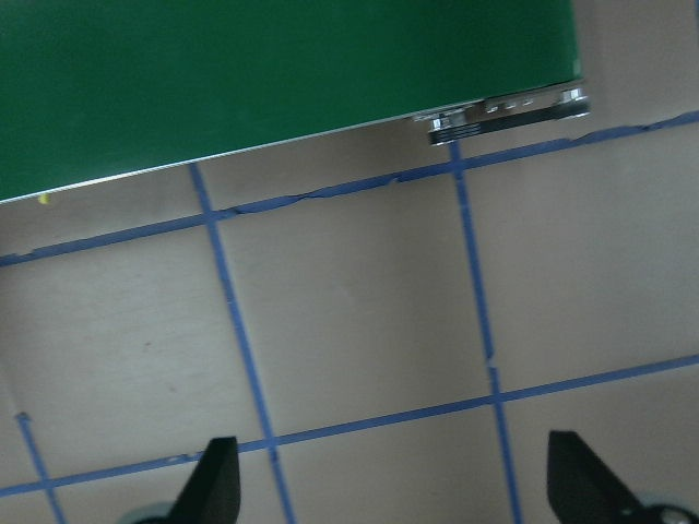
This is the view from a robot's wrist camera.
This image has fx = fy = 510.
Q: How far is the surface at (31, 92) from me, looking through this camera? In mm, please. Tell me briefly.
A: The depth of the surface at (31, 92) is 385 millimetres.
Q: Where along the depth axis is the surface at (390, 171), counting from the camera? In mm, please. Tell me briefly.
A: The z-distance from the camera to the surface at (390, 171) is 476 millimetres.
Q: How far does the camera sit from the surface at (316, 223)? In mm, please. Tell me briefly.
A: The surface at (316, 223) lies at roughly 485 millimetres from the camera.
